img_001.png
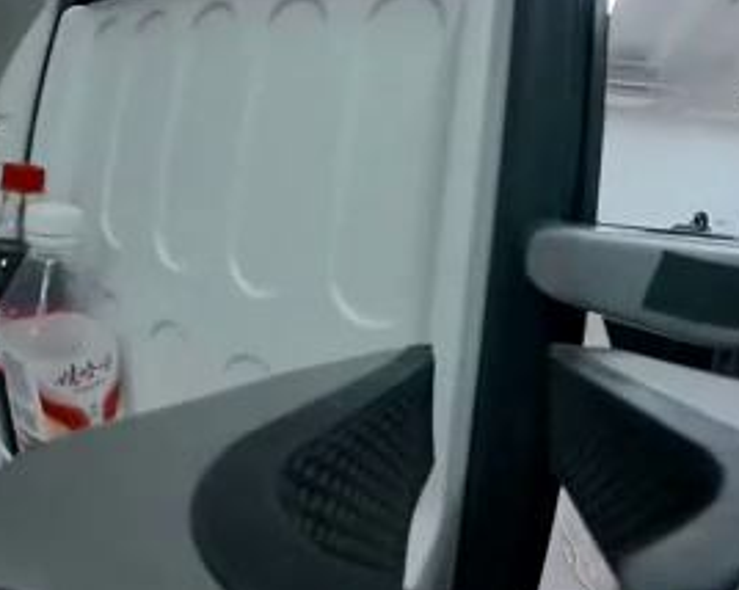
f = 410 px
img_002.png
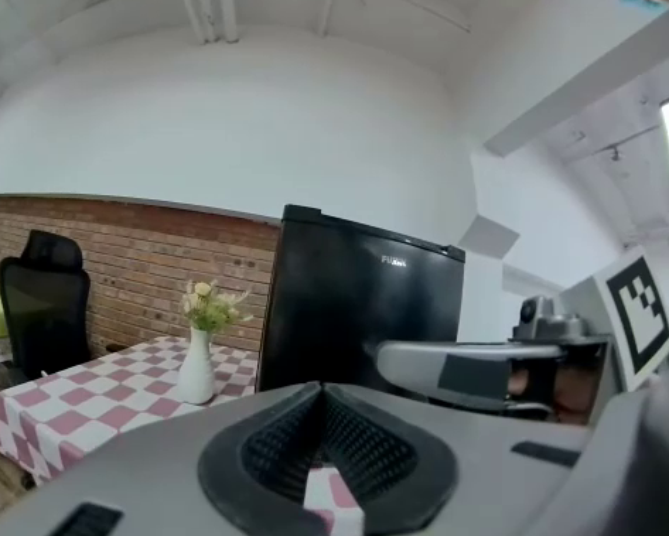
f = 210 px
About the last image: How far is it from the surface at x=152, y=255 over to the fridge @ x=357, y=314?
about 1.19 metres
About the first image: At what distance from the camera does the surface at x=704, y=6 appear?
about 2.36 metres
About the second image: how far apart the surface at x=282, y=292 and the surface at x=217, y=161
about 1.01 metres
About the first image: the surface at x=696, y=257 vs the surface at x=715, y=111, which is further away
the surface at x=715, y=111
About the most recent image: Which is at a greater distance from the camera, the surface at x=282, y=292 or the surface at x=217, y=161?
the surface at x=217, y=161
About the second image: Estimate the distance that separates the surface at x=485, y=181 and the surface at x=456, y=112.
about 0.77 metres
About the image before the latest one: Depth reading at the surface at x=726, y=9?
about 2.28 metres
